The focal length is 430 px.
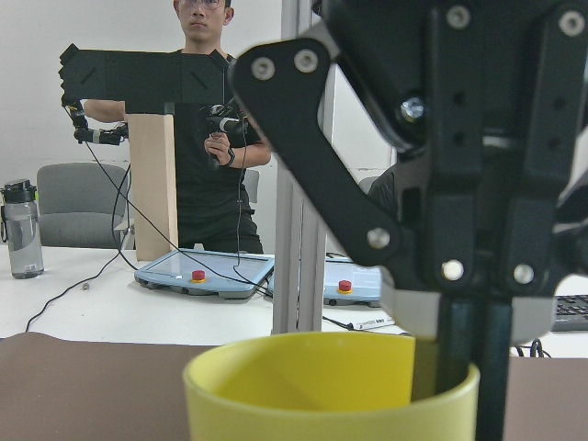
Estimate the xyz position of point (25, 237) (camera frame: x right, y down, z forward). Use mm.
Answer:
(-636, 34, 1008)

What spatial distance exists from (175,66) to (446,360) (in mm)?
1076

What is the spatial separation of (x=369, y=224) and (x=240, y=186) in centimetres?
139.9

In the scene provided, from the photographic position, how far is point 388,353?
0.509 feet

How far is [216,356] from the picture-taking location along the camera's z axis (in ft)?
0.435

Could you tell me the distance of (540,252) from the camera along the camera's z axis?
122 mm

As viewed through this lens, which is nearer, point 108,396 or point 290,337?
point 290,337

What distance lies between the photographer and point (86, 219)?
2019 millimetres

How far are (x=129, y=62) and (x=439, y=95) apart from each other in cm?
109.0

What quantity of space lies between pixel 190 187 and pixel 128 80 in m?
0.468

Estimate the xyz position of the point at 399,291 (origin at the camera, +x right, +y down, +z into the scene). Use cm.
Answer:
(3.0, 2.0, 12.2)

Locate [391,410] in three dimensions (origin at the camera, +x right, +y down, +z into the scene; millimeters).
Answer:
(20, 38, 87)

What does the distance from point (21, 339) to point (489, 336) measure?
62.4 cm

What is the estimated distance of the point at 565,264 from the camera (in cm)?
13.1

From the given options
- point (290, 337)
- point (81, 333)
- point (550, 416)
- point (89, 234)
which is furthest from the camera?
point (89, 234)

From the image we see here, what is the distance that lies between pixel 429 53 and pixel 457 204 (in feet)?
0.138

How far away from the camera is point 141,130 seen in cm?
108.9

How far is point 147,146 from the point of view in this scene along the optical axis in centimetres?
110.0

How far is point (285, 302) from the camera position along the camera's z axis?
534 millimetres

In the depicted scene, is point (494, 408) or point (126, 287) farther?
point (126, 287)

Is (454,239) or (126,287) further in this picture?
(126,287)

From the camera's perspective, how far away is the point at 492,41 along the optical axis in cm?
11.7

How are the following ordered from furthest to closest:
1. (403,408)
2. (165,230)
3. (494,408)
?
(165,230)
(494,408)
(403,408)
